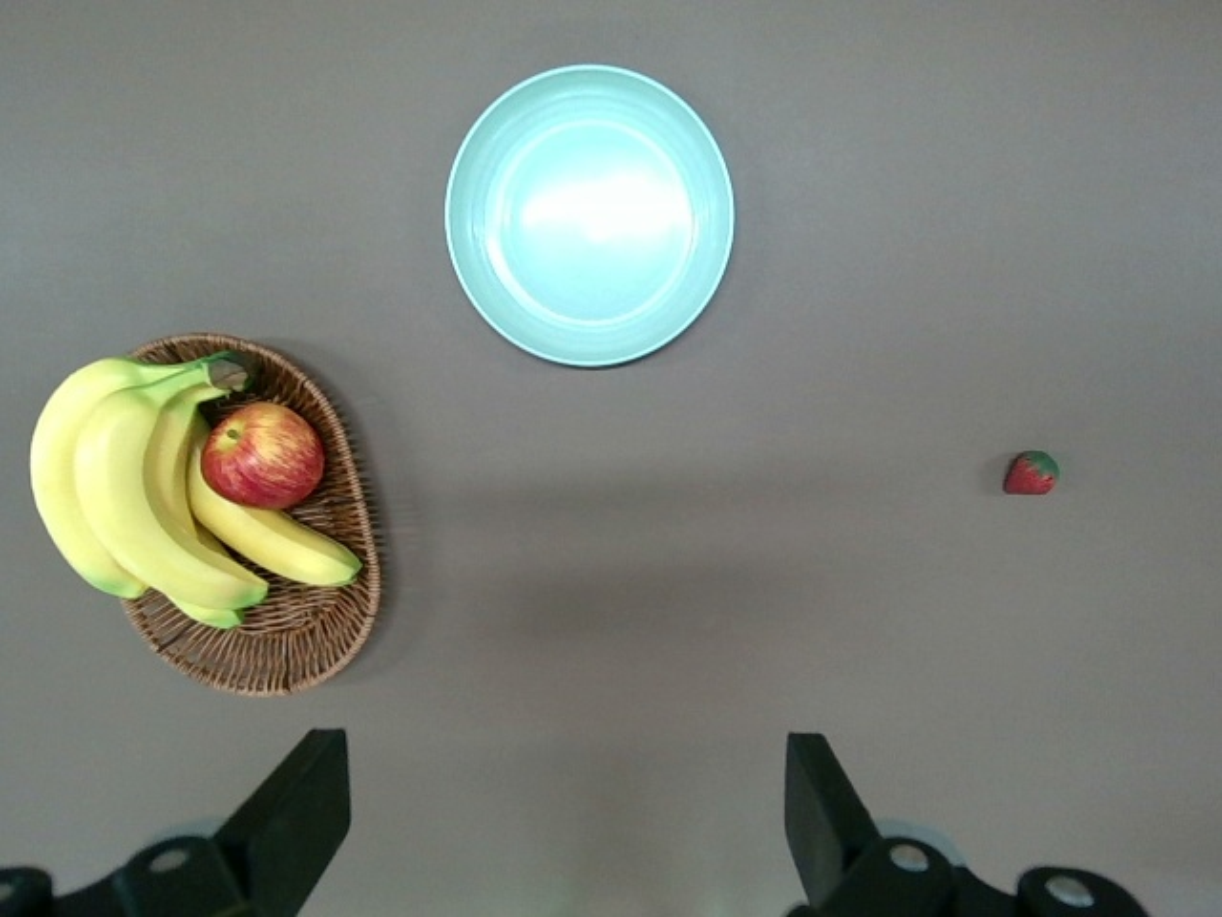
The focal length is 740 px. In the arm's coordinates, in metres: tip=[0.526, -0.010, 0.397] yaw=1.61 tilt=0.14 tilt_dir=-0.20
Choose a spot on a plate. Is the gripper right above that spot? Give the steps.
Plate: pixel (587, 195)
Spot straight below the gripper: (621, 428)
Error right in the image ~ -0.022 m
Error up in the image ~ 0.165 m
Image right, in the arm's axes = (cos(yaw), sin(yaw)) = (cos(1.61), sin(1.61)) = (-0.039, 0.999)
Image up, in the arm's axes = (-sin(yaw), cos(yaw)) = (-0.999, -0.039)
Move = error right * image right + error up * image up = -0.022 * (-0.039, 0.999) + 0.165 * (-0.999, -0.039) = (-0.164, -0.028) m
New position = tip + move = (0.526, -0.010) + (-0.164, -0.028) = (0.362, -0.038) m
Length of the move = sqrt((-0.164)**2 + (-0.028)**2) = 0.166 m
Lined up (within 0.02 m)? 0.166 >= 0.02, so no
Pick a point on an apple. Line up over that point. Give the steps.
Apple: pixel (260, 459)
Spot straight below the gripper: (621, 428)
Error right in the image ~ -0.245 m
Error up in the image ~ -0.007 m
Image right, in the arm's axes = (cos(yaw), sin(yaw)) = (cos(1.61), sin(1.61)) = (-0.039, 0.999)
Image up, in the arm's axes = (-sin(yaw), cos(yaw)) = (-0.999, -0.039)
Move = error right * image right + error up * image up = -0.245 * (-0.039, 0.999) + (-0.007) * (-0.999, -0.039) = (0.017, -0.244) m
New position = tip + move = (0.526, -0.010) + (0.017, -0.244) = (0.543, -0.254) m
Length of the move = sqrt(0.017**2 + (-0.244)**2) = 0.245 m
Lined up before moving (within 0.02 m)? 0.245 >= 0.02, so no
